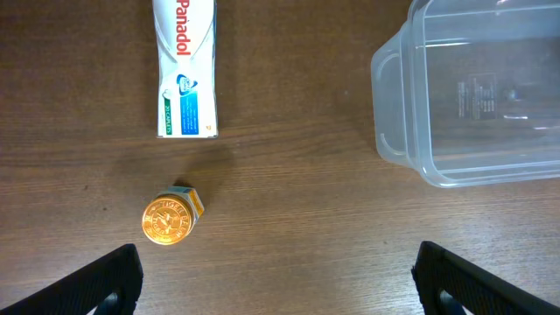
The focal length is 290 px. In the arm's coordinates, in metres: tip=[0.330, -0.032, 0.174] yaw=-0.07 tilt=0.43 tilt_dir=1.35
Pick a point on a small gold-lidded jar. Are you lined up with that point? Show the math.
Small gold-lidded jar: pixel (173, 211)
Going straight down, the gripper lands at: (267, 186)
Gap right in the picture ≈ -0.073 m
Gap up in the picture ≈ -0.013 m
Picture right, in the arm's axes = (cos(yaw), sin(yaw)) = (cos(-0.07), sin(-0.07)) = (0.998, -0.070)
Picture up, in the arm's axes = (-sin(yaw), cos(yaw)) = (0.070, 0.998)
Move = gap right × picture right + gap up × picture up = -0.073 × (0.998, -0.070) + (-0.013) × (0.070, 0.998) = (-0.074, -0.008) m
Target = tip + move = (0.330, -0.032) + (-0.074, -0.008) = (0.256, -0.040) m
Distance to move = √((-0.074)² + (-0.008)²) = 0.074 m
Lined up (within 0.02 m)? 0.074 ≥ 0.02, so no
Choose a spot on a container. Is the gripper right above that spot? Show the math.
Container: pixel (465, 69)
Going straight down, the gripper lands at: (267, 186)
Gap right in the picture ≈ 0.203 m
Gap up in the picture ≈ 0.120 m
Picture right, in the arm's axes = (cos(yaw), sin(yaw)) = (cos(-0.07), sin(-0.07)) = (0.998, -0.070)
Picture up, in the arm's axes = (-sin(yaw), cos(yaw)) = (0.070, 0.998)
Move = gap right × picture right + gap up × picture up = 0.203 × (0.998, -0.070) + 0.120 × (0.070, 0.998) = (0.211, 0.106) m
Target = tip + move = (0.330, -0.032) + (0.211, 0.106) = (0.541, 0.074) m
Distance to move = √(0.211² + 0.106²) = 0.236 m
Lined up (within 0.02 m)? 0.236 ≥ 0.02, so no
